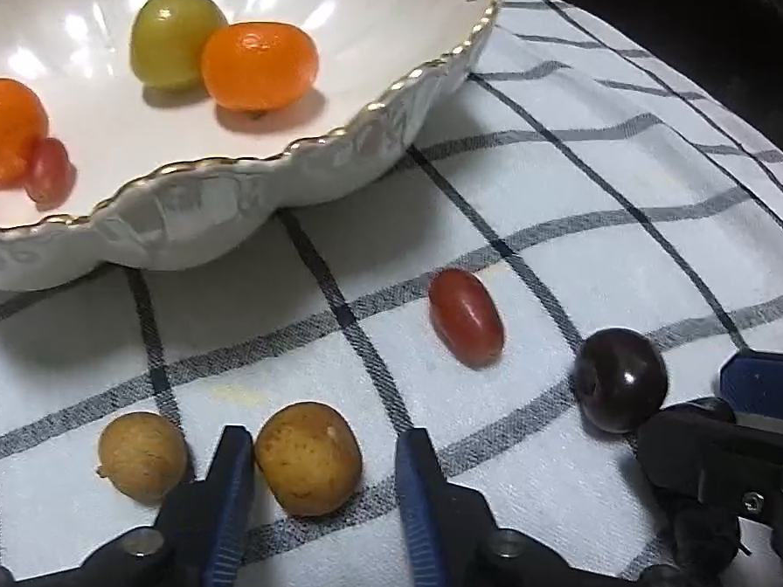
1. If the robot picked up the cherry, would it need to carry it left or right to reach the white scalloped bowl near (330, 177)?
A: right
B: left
B: left
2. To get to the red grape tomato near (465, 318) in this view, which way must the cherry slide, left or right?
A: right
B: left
B: left
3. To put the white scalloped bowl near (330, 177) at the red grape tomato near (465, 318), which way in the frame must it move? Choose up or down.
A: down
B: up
A: down
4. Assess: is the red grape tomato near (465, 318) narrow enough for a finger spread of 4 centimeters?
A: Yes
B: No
A: Yes
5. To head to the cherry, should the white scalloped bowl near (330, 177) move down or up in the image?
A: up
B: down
B: down
